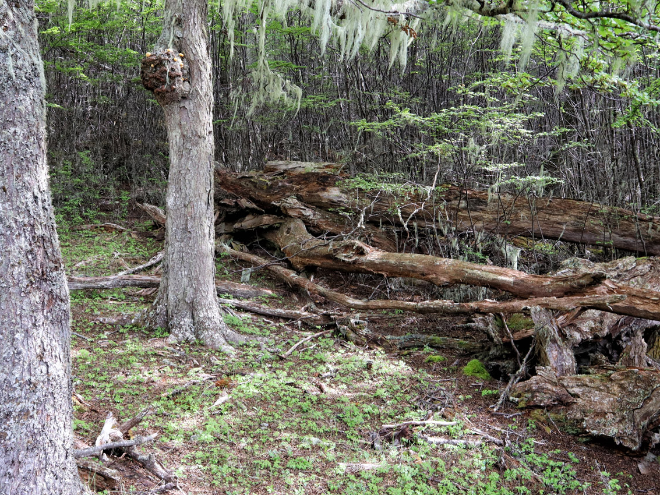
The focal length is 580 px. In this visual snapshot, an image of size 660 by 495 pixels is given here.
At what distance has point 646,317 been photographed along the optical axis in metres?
5.14

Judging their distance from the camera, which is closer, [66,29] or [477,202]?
[477,202]

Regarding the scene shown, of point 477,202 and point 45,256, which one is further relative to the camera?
point 477,202

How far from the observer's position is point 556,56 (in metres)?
5.18

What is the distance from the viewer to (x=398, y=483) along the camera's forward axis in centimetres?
402

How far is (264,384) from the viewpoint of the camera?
17.5 feet

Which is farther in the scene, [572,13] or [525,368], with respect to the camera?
[525,368]

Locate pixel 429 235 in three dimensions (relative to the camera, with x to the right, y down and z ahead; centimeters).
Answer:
(146, -20, 870)

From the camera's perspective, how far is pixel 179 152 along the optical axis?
594 centimetres

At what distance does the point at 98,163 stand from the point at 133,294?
6.11 meters

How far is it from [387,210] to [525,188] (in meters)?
2.05

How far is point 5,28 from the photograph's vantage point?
253 cm

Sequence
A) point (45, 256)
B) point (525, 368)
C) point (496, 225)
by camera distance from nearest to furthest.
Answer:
point (45, 256) < point (525, 368) < point (496, 225)

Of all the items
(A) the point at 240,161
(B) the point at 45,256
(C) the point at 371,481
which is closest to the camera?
(B) the point at 45,256

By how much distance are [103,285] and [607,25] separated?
249 inches

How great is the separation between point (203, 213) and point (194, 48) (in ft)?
5.67

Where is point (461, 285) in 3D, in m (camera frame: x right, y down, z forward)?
(1.64, 0.46, 7.49)

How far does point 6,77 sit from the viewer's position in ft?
8.28

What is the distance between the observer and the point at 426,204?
332 inches

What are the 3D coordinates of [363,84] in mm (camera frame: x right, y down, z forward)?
(585, -2917, 10185)

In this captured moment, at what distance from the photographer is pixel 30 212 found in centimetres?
263

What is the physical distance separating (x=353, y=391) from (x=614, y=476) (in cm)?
211

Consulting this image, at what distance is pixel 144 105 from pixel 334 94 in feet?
14.5
